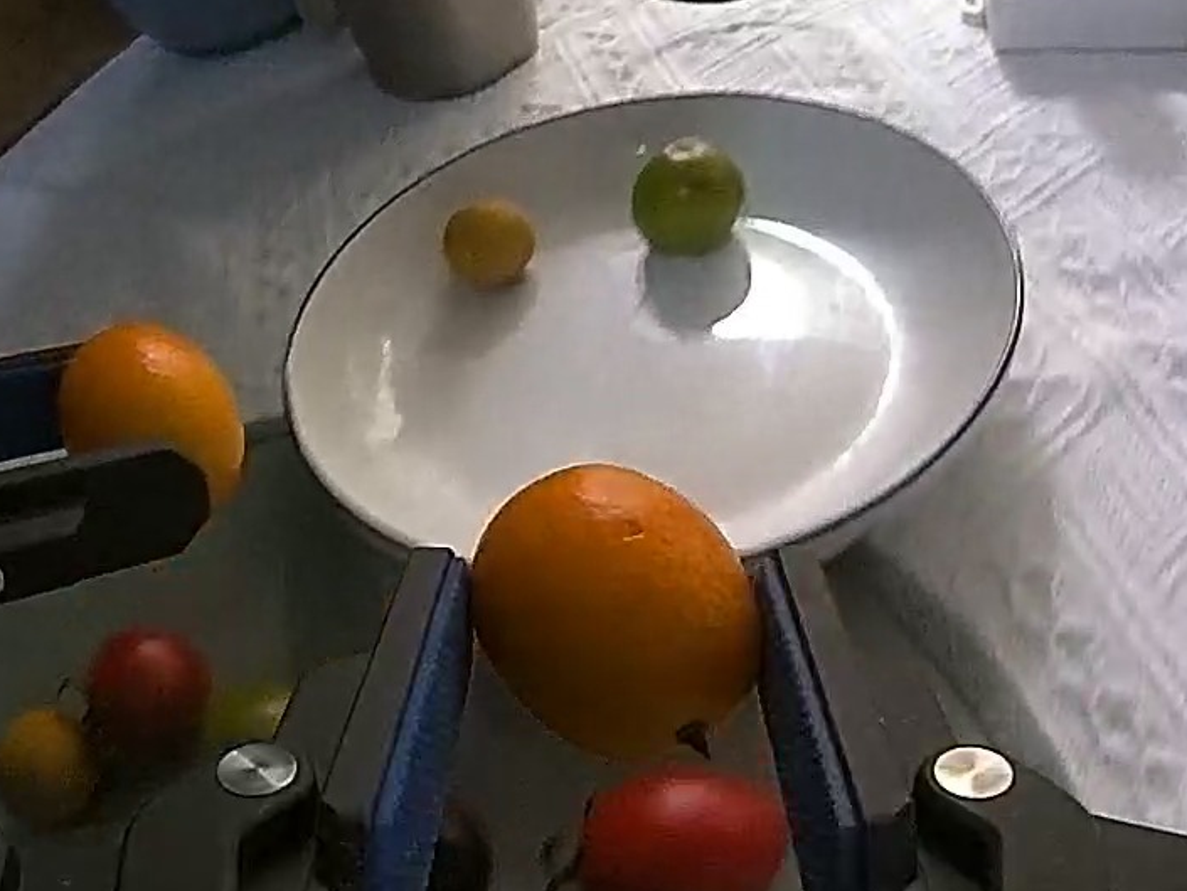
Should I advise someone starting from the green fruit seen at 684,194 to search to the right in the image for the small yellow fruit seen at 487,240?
no
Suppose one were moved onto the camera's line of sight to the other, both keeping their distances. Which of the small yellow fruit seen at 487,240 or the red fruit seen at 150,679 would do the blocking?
the red fruit
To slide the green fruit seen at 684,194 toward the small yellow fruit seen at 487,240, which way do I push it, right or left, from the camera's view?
left
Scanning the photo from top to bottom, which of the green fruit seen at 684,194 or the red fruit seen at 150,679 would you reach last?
the red fruit
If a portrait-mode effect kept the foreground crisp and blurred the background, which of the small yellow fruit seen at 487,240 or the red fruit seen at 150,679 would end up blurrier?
the small yellow fruit
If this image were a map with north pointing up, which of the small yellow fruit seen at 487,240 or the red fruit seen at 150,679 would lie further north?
the small yellow fruit
